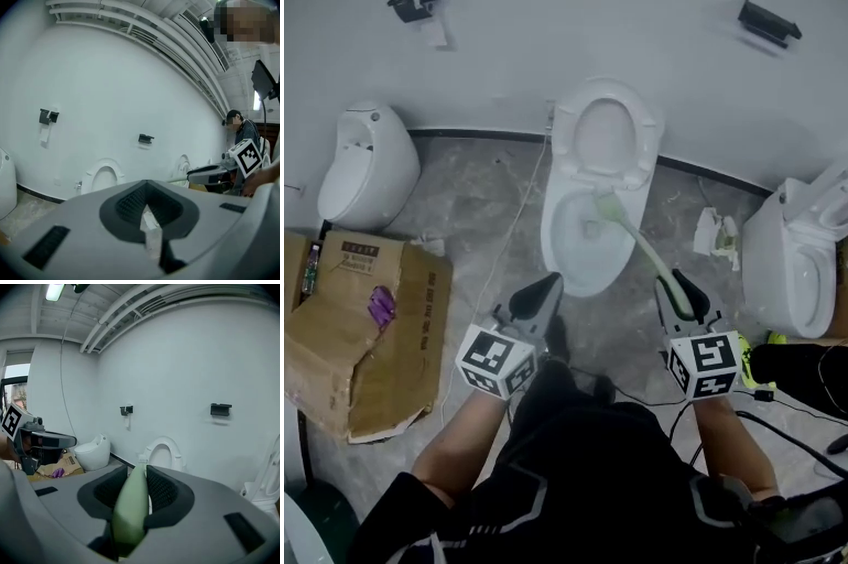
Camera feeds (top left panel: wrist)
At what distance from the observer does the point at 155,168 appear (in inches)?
47.11

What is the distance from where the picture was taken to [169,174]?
1323mm

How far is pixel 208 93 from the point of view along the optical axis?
164.2cm

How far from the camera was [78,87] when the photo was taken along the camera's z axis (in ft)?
2.33

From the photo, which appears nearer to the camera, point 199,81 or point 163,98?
point 163,98

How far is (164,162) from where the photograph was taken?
125.8 centimetres

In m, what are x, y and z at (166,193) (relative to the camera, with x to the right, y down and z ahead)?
(0.025, 0.053, 0.070)

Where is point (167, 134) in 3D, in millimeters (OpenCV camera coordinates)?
(432, -82, 1241)

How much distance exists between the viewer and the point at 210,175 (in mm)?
143

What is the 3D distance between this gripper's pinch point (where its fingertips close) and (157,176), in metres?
1.26

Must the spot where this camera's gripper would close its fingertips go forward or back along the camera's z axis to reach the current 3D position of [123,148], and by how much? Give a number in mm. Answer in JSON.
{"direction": "forward", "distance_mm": 877}

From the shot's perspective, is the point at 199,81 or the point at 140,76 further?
the point at 199,81

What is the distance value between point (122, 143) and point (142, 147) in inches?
10.71

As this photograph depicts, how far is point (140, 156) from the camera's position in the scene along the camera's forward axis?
1087 millimetres

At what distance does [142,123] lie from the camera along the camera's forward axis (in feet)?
3.46

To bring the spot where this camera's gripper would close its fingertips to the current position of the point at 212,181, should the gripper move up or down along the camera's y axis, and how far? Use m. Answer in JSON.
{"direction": "down", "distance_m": 0.045}

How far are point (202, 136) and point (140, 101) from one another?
1749 millimetres

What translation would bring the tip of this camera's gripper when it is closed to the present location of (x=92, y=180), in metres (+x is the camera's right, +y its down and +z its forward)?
(-0.376, 0.249, 0.435)

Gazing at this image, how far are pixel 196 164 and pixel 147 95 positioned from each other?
71.64 inches

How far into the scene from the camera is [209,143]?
1.94 metres

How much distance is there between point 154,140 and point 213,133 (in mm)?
2313

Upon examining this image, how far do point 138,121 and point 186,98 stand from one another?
115.6 cm

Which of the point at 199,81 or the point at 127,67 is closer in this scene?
the point at 127,67

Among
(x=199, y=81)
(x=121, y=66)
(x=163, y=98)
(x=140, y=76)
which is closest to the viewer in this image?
(x=121, y=66)

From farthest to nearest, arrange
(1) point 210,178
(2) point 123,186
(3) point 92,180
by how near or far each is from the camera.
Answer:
(3) point 92,180 → (1) point 210,178 → (2) point 123,186

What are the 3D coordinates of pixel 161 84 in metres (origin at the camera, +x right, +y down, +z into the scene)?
(0.317, -0.882, 1.128)

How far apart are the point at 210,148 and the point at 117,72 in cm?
291.9
